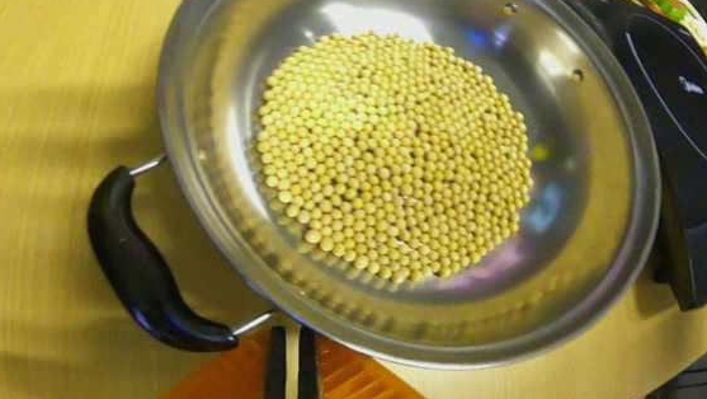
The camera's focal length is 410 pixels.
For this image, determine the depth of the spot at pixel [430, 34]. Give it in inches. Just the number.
10.4
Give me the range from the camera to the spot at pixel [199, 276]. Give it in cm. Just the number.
19.3
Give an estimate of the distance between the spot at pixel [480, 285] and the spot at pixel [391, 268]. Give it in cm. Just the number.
5.0
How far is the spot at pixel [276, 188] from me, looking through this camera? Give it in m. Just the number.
0.203
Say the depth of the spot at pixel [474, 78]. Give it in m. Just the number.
0.265
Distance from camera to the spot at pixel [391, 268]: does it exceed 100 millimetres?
Yep
